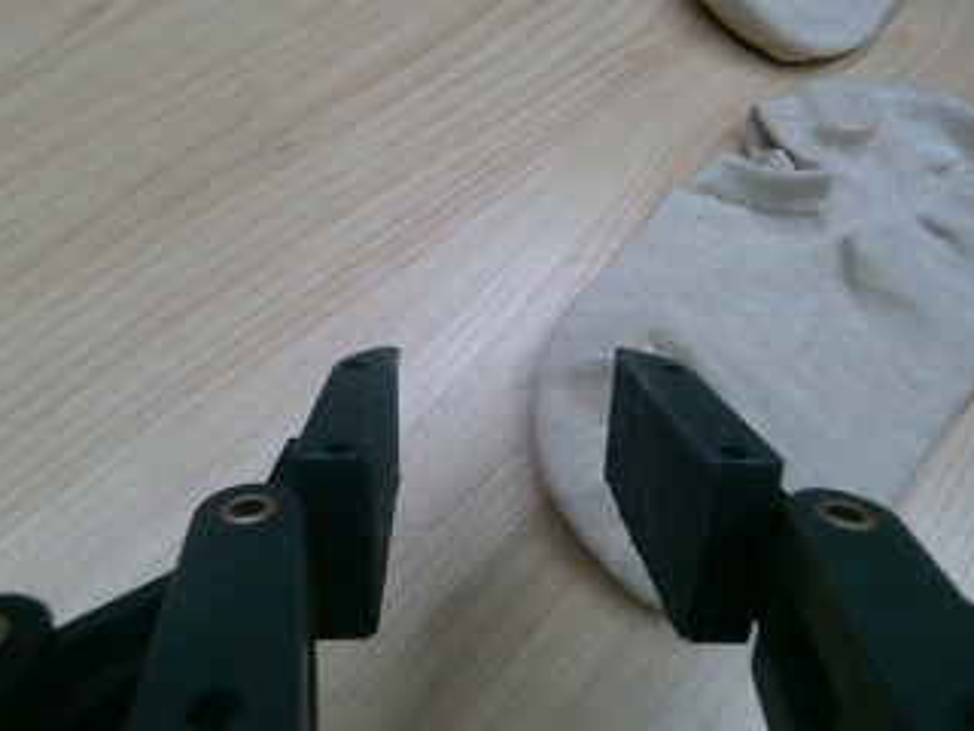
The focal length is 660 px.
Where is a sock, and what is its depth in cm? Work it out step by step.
Pixel: (820, 275)
Opposite edges: (656, 215), (923, 455)
Apparent size = √((923 − 656)² + (455 − 215)²) = 359 px
Real size ≈ 8.6 cm
Depth = focal length × real size / apparent size = 660 × 8.6 / 359 = 15.8 cm
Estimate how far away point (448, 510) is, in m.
0.142
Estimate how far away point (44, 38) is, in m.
0.237
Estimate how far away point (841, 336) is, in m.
0.160
